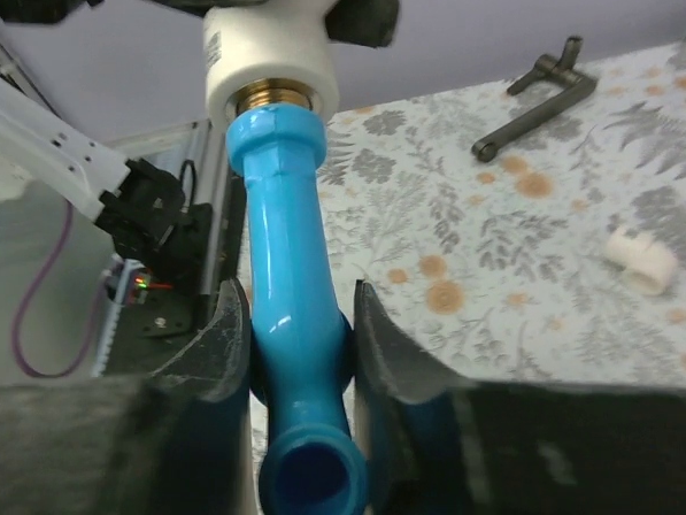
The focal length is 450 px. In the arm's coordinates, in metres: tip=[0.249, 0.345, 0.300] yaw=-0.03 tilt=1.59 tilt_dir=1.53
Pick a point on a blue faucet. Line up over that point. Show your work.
Blue faucet: pixel (288, 274)
Going straight down, the gripper lands at: (309, 293)
Error right in the image ≈ 0.005 m, after correcting for the viewing angle (in raw pixels, the point is left of the landing spot)
Error up in the image ≈ -0.021 m, after correcting for the viewing angle (in raw pixels, the point is above the landing spot)
Image right, in the arm's axes = (cos(yaw), sin(yaw)) = (cos(-0.03), sin(-0.03)) = (1.000, -0.030)
Image up, in the arm's axes = (-sin(yaw), cos(yaw)) = (0.030, 1.000)
Move = error right * image right + error up * image up = 0.005 * (1.000, -0.030) + (-0.021) * (0.030, 1.000) = (0.004, -0.021) m
Target = tip + move = (0.249, 0.345) + (0.004, -0.021) = (0.253, 0.324) m
Length of the move = sqrt(0.004^2 + (-0.021)^2) = 0.021 m
Lined up already (within 0.02 m)? 0.021 >= 0.02, so no
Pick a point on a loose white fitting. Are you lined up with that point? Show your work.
Loose white fitting: pixel (640, 260)
Going straight down, the gripper lands at: (309, 293)
Error right in the image ≈ 0.242 m
Error up in the image ≈ 0.156 m
Image right, in the arm's axes = (cos(yaw), sin(yaw)) = (cos(-0.03), sin(-0.03)) = (1.000, -0.030)
Image up, in the arm's axes = (-sin(yaw), cos(yaw)) = (0.030, 1.000)
Move = error right * image right + error up * image up = 0.242 * (1.000, -0.030) + 0.156 * (0.030, 1.000) = (0.247, 0.149) m
Target = tip + move = (0.249, 0.345) + (0.247, 0.149) = (0.496, 0.494) m
Length of the move = sqrt(0.247^2 + 0.149^2) = 0.288 m
Lined up (within 0.02 m)? 0.288 >= 0.02, so no
